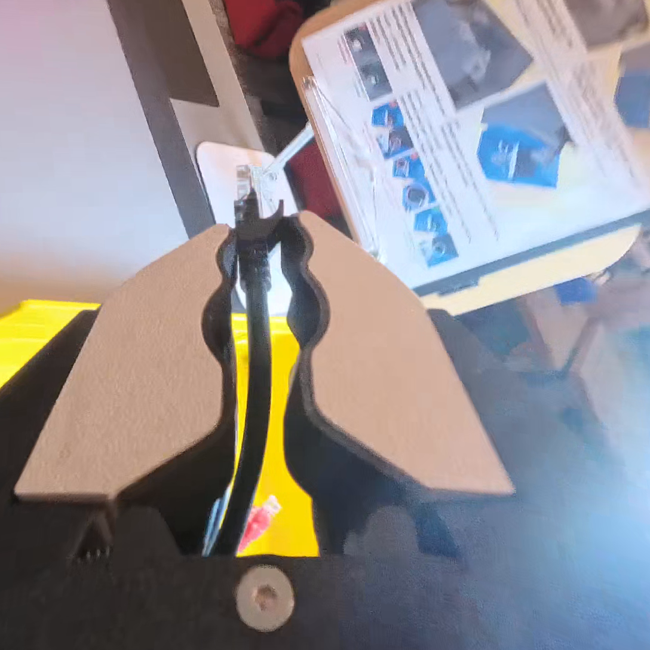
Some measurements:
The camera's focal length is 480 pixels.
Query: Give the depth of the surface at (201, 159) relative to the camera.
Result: Approximately 54.1 cm
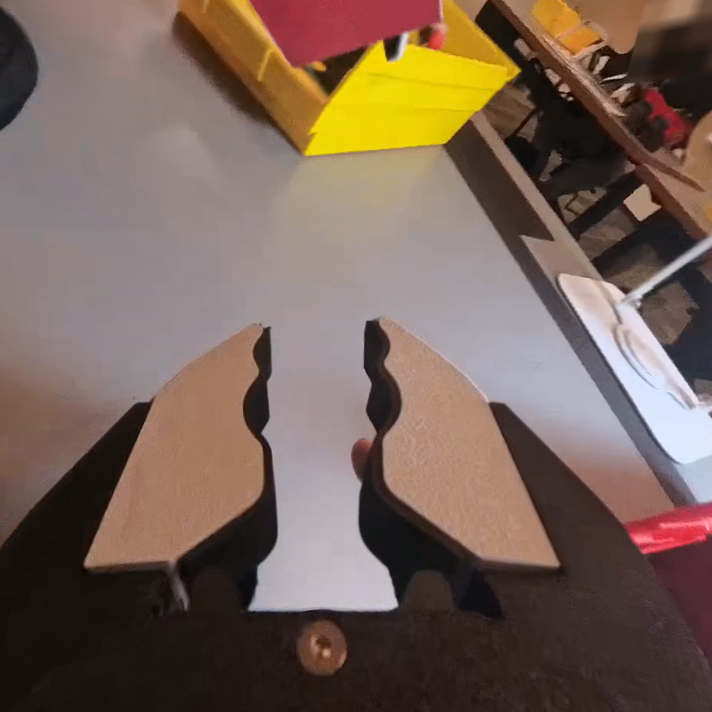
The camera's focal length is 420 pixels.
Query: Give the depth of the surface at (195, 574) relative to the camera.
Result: Approximately 6.2 cm
